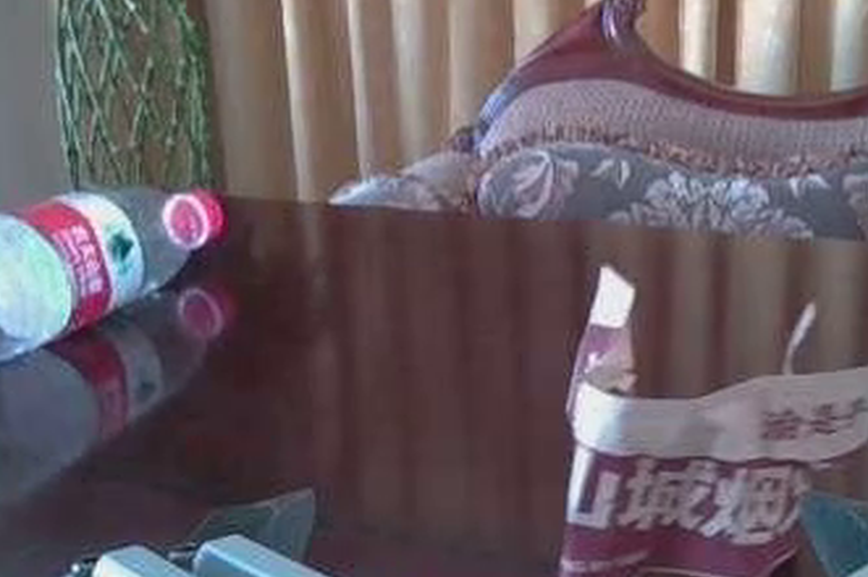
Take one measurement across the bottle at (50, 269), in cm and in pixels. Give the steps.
Real size ≈ 6.3 cm
Opposite edges: (32, 209), (70, 332)
Size in the image = √((70 − 32)² + (332 − 209)²) = 129 px
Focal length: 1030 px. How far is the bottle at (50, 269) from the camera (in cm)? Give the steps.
Depth = focal length × real size ÷ size in the image = 1030 × 6.3 ÷ 129 = 50.3 cm
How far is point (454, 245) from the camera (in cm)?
65.2
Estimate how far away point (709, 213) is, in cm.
157.4
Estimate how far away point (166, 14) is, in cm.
209.4
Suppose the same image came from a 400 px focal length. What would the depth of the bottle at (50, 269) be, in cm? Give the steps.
Depth = focal length × real size ÷ size in the image = 400 × 6.3 ÷ 129 = 19.5 cm
